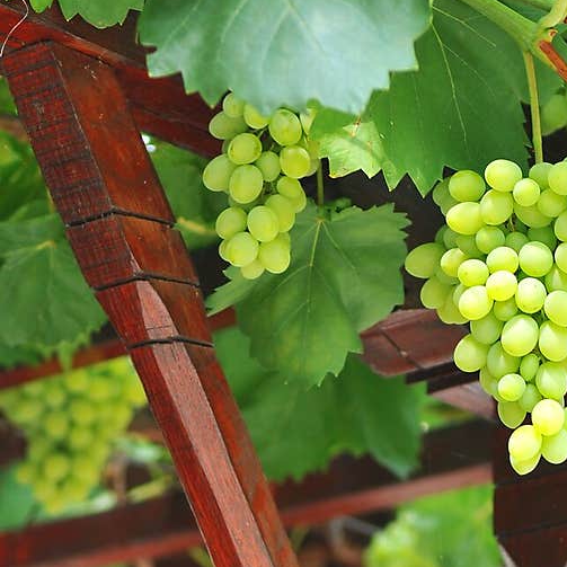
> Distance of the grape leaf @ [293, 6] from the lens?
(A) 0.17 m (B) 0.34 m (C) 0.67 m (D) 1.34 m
(D) 1.34 m
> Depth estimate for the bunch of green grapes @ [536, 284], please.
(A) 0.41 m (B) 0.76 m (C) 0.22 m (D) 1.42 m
(D) 1.42 m
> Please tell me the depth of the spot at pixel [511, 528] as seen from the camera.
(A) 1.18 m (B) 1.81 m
(B) 1.81 m
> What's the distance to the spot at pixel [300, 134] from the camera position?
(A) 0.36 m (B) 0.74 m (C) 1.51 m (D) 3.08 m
(C) 1.51 m
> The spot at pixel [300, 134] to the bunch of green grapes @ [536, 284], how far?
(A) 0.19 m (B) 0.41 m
(A) 0.19 m
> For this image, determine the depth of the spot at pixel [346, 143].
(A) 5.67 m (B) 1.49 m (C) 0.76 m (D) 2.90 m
(B) 1.49 m
